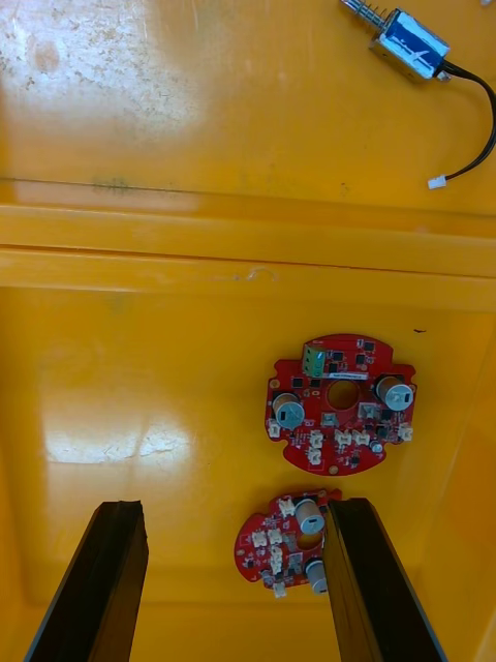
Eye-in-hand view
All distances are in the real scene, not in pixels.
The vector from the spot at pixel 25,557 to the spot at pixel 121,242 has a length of 27.1 cm.
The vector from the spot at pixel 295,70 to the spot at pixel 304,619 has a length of 37.6 cm.
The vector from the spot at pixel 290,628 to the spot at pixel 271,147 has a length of 34.4 cm.
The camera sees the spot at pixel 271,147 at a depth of 20.3 cm.
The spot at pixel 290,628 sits 31.2 cm from the camera.
